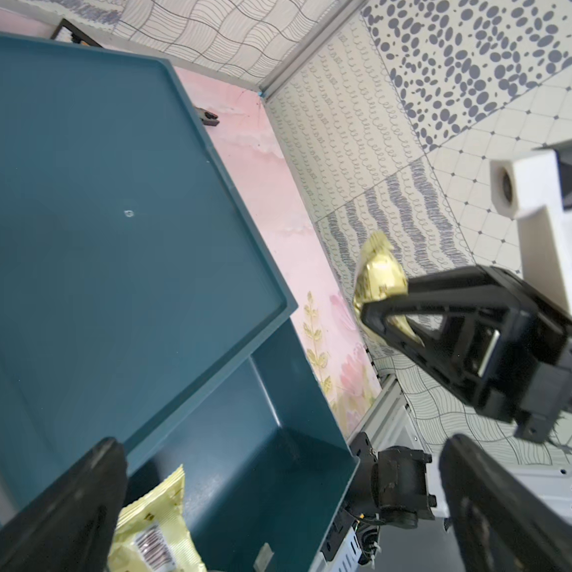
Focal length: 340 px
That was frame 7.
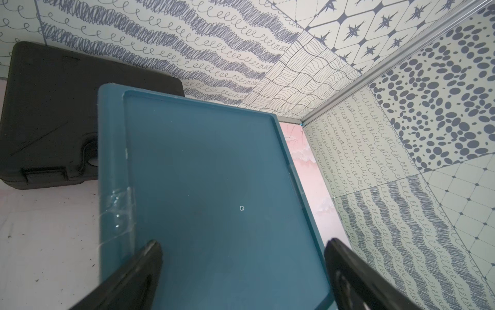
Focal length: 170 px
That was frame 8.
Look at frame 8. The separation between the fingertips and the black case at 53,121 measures 0.291 metres.
